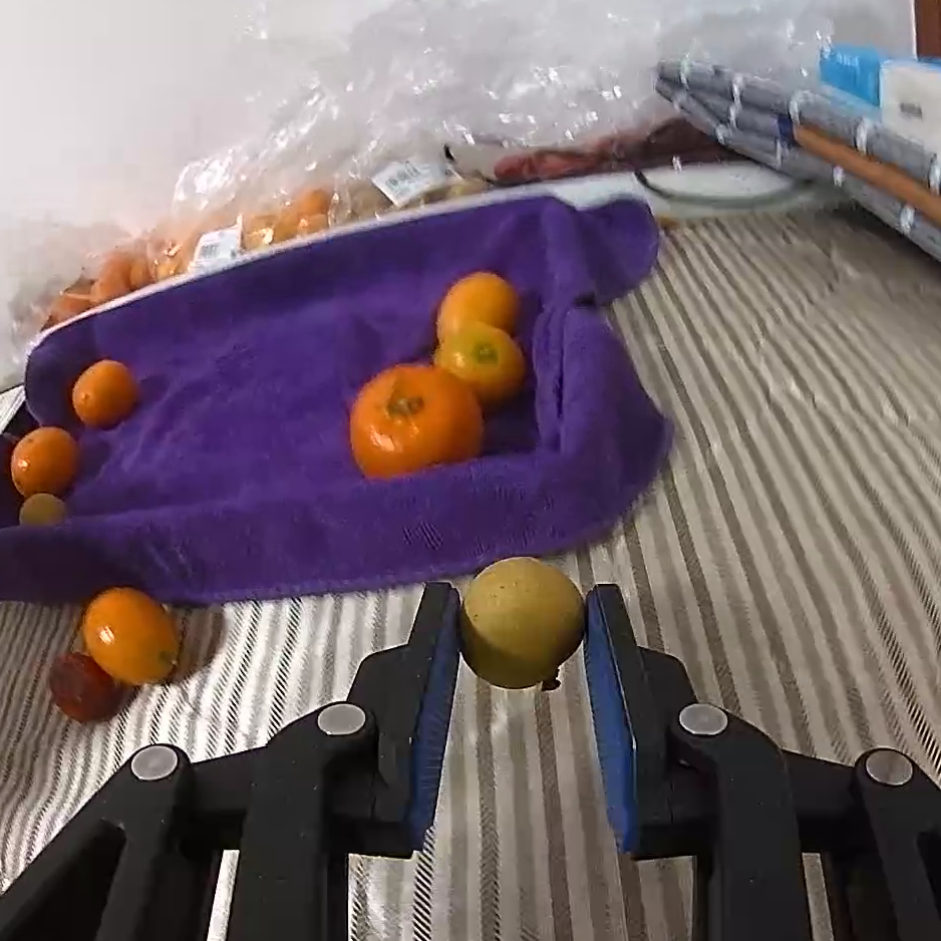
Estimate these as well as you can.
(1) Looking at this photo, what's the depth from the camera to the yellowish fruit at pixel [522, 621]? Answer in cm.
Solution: Close to 10.9 cm.
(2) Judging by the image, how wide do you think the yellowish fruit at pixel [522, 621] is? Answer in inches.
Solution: About 0.9 in.
